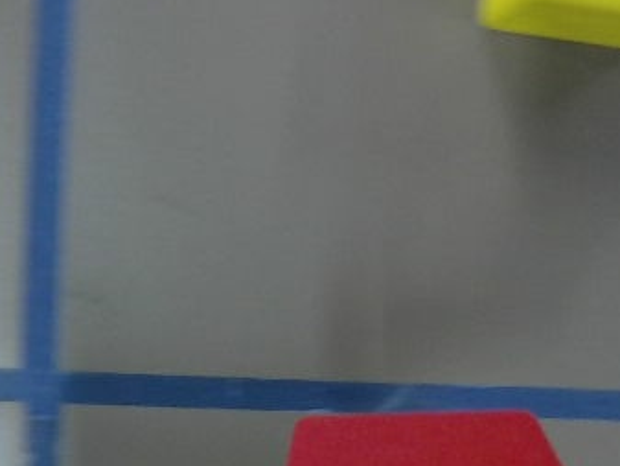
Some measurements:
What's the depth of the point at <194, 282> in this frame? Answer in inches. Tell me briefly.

Approximately 9.8 inches.

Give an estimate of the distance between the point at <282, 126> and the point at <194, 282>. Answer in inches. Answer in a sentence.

It's about 2.0 inches.

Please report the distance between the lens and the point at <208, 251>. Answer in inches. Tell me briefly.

Close to 9.8 inches.

